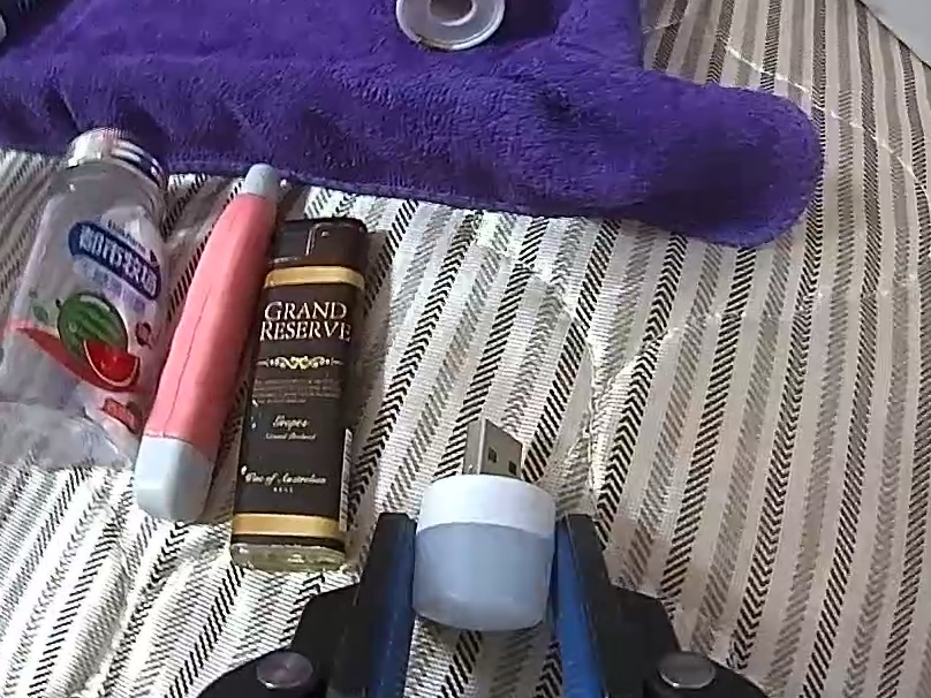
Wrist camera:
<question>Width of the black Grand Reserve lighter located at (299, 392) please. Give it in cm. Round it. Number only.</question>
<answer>2</answer>
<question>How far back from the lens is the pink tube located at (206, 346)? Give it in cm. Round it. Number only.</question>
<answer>14</answer>
